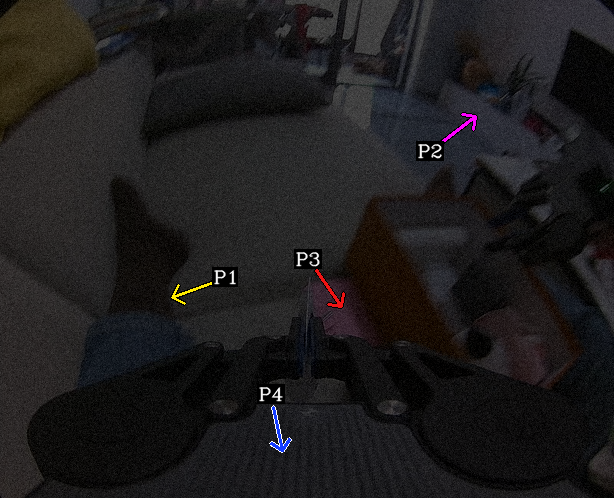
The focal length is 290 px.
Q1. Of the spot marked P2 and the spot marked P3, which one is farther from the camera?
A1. The spot marked P2.

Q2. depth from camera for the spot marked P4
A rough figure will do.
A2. 48 mm.

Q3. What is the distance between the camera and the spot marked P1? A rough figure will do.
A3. 347 mm.

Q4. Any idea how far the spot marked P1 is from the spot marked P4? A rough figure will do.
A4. 350 mm.

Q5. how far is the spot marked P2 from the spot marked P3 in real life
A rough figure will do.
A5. 2392 mm.

